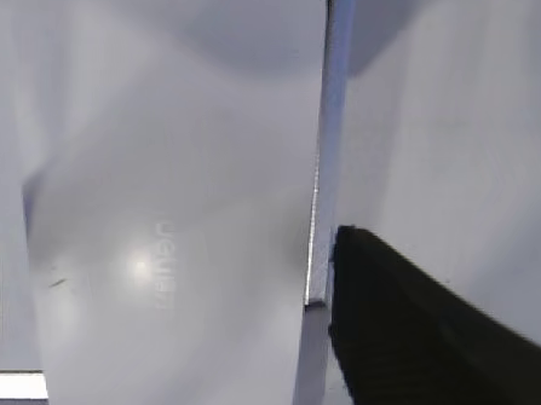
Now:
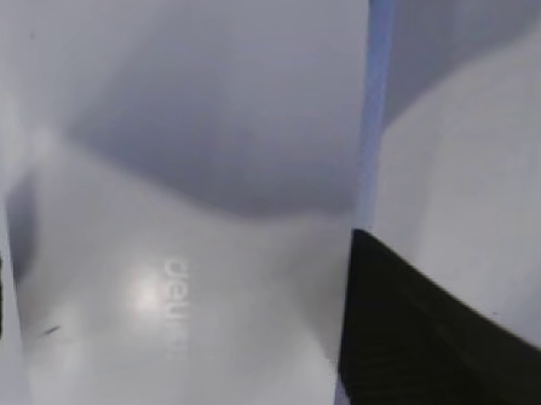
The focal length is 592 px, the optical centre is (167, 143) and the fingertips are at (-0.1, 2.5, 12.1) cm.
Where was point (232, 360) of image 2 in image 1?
[212, 315]
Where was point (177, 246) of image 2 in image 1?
[164, 213]
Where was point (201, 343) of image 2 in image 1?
[186, 298]
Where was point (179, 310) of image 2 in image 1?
[168, 265]
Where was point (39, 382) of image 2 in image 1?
[46, 332]
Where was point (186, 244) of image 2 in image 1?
[173, 211]
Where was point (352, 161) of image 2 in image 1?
[311, 149]
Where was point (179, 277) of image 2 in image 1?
[168, 236]
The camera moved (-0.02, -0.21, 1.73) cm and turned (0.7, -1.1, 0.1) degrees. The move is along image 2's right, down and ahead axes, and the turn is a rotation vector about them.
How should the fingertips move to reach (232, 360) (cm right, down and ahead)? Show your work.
In image 1: (212, 315)
Lens distortion: small
Without the rotation = (212, 315) rotated by (-0.7, 1.1, -0.1) degrees = (224, 323)
Parallax in y = 323 - 360 = -37 px
Pixels from centre = 323 - 143 = 180 px
Depth = (focal length * move down - pixels from centre * move ahead) / parallax = (592 * (-0.21) - 180 * 1.73) / (-37) = (-124.32 - 311.4) / (-37) = -435.72 / (-37) = 11.8 cm
Right of the camera = (x - centre x) * depth / focal length = (232 - 167) * 11.8 / 592 = 1.3 cm
Down from the camera = (y - centre y) * depth / focal length = (360 - 143) * 11.8 / 592 = 4.3 cm
From the fingertips = (right, down, depth) - fingertips = (1.3, 4.3, 11.8) - (-0.1, 2.5, 12.1) = (1.4, 1.8, -0.3) cm
If I closed now, would that point be between the fingertips? maybe
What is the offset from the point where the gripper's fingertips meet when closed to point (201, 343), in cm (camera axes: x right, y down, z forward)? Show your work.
In image 1: (186, 298)
Lens distortion: small
Without the rotation = (186, 298) rotated by (-0.7, 1.1, -0.1) degrees = (198, 306)
Parallax in y = 306 - 343 = -37 px
Pixels from centre = 306 - 143 = 163 px
Depth = (focal length * move down - pixels from centre * move ahead) / parallax = (592 * (-0.21) - 163 * 1.73) / (-37) = (-124.32 - 281.99) / (-37) = -406.31 / (-37) = 11.0 cm
Right of the camera = (x - centre x) * depth / focal length = (201 - 167) * 11.0 / 592 = 0.6 cm
Down from the camera = (y - centre y) * depth / focal length = (343 - 143) * 11.0 / 592 = 3.7 cm
From the fingertips = (right, down, depth) - fingertips = (0.6, 3.7, 11.0) - (-0.1, 2.5, 12.1) = (0.7, 1.2, -1.1) cm
If I closed now, would that point be between the fingertips? yes
